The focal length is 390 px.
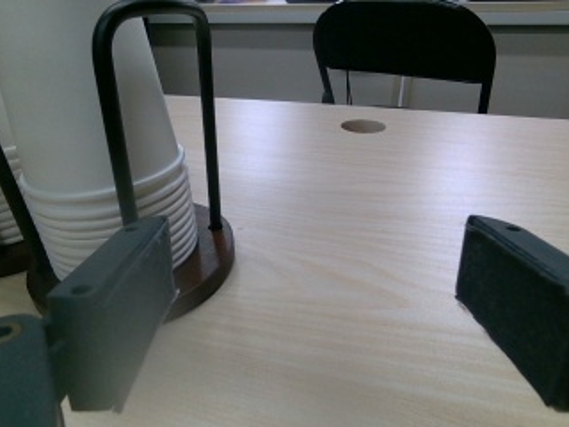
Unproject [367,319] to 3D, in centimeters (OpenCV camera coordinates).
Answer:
(3.9, 4.9, 18.1)

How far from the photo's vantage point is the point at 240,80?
1691 mm

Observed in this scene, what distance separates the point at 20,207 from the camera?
7.06 inches

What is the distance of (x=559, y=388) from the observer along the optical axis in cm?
6.8

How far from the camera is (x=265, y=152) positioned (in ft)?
1.201

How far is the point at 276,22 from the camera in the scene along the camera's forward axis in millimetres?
1525

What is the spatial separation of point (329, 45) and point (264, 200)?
31.97 inches

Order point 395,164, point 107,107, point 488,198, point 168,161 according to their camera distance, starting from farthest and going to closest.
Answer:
point 395,164 > point 488,198 > point 168,161 > point 107,107

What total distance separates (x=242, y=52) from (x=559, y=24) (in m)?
1.127

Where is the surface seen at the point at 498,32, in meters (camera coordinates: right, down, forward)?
(0.711, -0.600, 1.278)

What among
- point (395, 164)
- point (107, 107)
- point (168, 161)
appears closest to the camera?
point (107, 107)

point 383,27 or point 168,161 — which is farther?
point 383,27

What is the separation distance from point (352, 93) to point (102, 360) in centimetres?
157.8

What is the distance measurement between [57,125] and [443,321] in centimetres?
18.4

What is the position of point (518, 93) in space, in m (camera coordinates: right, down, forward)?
(0.817, -0.420, 1.347)

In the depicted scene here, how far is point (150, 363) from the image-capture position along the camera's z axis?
16.1cm

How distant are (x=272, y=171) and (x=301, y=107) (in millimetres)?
203

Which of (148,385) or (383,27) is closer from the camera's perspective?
(148,385)

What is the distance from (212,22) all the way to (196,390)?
1.715 meters

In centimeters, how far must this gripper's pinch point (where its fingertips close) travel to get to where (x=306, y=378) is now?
7.2

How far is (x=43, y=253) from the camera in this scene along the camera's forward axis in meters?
0.193

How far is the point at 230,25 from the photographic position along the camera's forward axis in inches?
62.73

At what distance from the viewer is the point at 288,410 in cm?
14.2

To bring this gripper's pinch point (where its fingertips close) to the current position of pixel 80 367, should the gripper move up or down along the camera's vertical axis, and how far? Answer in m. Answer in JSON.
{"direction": "down", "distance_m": 0.018}

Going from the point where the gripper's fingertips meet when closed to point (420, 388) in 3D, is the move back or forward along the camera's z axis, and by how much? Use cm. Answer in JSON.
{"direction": "forward", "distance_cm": 3.6}

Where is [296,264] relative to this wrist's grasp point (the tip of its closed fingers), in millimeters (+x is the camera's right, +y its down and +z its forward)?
(-2, 22, 105)

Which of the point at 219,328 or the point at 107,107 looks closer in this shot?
the point at 107,107
